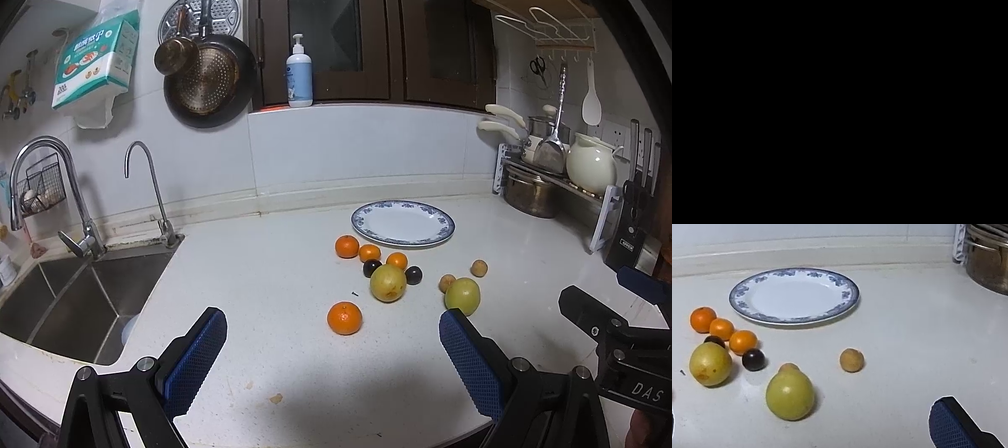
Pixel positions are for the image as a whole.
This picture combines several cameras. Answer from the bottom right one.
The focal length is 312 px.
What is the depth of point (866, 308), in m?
0.501
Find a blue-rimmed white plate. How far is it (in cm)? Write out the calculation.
Location: (795, 296)
Opposite edges: (728, 299), (859, 295)
Size in pixels = sqrt((859 - 728)^2 + (299 - 295)^2) = 131 px
True size ≈ 21.7 cm
Depth = focal length * true size / size in pixels = 312 * 21.7 / 131 = 51.7 cm
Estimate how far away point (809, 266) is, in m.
0.666
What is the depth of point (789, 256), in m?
0.652
